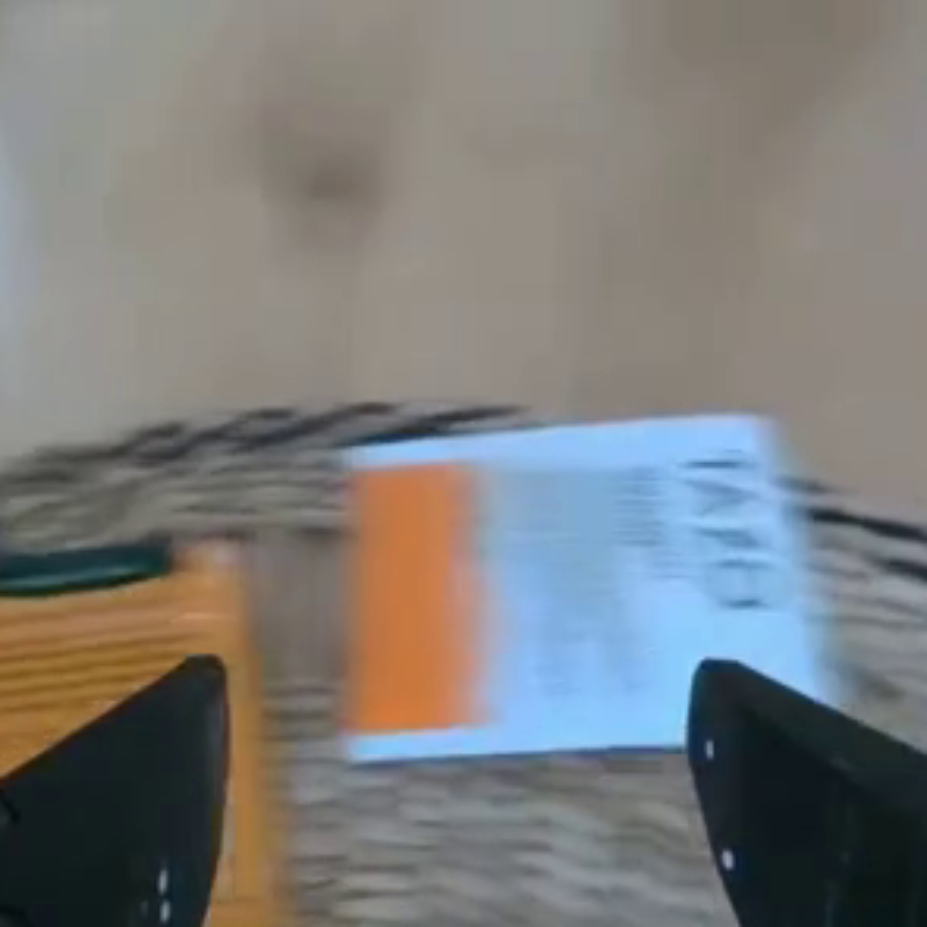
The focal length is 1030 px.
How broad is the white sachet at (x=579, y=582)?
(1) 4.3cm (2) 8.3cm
(2) 8.3cm
